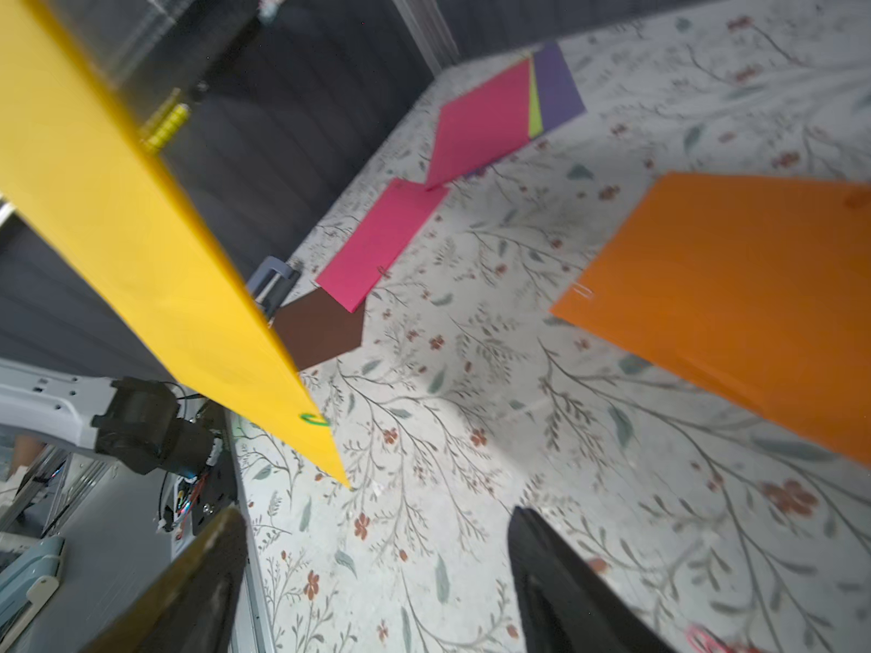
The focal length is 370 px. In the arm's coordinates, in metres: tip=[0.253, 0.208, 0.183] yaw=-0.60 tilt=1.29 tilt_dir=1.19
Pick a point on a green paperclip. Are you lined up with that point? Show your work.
Green paperclip: pixel (314, 419)
Spot straight below the gripper: (575, 614)
Error right in the image ≈ -0.036 m
Error up in the image ≈ 0.042 m
Image right, in the arm's axes = (cos(yaw), sin(yaw)) = (cos(-0.60), sin(-0.60)) = (0.825, -0.565)
Image up, in the arm's axes = (-sin(yaw), cos(yaw)) = (0.565, 0.825)
Move = error right * image right + error up * image up = -0.036 * (0.825, -0.565) + 0.042 * (0.565, 0.825) = (-0.006, 0.055) m
Goal = tip + move = (0.253, 0.208) + (-0.006, 0.055) = (0.247, 0.263) m
Distance to move = sqrt((-0.006)^2 + 0.055^2) = 0.055 m
Lined up (within 0.02 m)? 0.055 >= 0.02, so no
